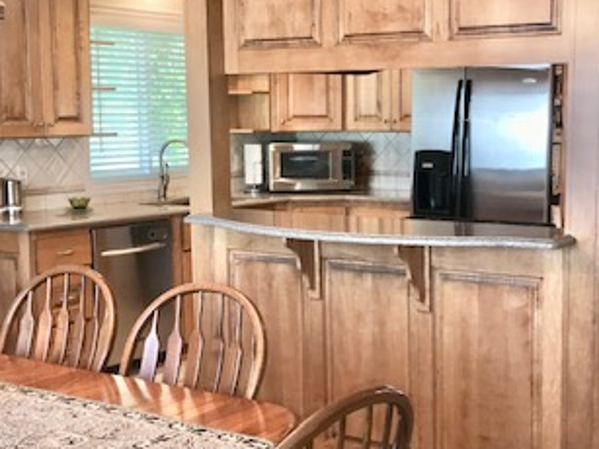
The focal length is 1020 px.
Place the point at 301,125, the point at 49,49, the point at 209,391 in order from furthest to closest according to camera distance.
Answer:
the point at 301,125 → the point at 49,49 → the point at 209,391

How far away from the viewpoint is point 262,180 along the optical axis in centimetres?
679

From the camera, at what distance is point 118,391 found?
8.32 feet

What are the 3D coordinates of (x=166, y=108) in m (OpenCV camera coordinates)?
(-0.86, -0.75, 6.72)

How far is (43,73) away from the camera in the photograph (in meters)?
5.47

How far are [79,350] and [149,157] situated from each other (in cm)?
370

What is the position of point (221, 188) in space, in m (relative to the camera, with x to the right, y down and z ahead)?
(-0.32, -0.15, 4.23)

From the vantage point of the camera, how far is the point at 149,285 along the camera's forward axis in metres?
5.72

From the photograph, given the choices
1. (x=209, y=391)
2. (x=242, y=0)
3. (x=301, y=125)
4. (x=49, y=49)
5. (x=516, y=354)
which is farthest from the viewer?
(x=301, y=125)

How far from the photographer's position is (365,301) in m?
3.69

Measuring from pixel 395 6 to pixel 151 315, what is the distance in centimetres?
148

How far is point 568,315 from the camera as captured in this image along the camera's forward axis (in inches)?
128

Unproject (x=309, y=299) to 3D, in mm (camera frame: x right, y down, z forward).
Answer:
(37, 283, 3831)

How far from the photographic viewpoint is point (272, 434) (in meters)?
2.19

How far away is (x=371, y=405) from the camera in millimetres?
1616

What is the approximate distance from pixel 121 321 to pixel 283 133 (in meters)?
2.12

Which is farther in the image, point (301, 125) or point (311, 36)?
point (301, 125)

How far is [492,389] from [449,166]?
2104 millimetres

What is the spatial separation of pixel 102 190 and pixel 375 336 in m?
3.03

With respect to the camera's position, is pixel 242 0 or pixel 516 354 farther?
pixel 242 0

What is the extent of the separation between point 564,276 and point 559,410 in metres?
0.45

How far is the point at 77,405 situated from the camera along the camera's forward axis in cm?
239

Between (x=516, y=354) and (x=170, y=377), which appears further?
(x=516, y=354)
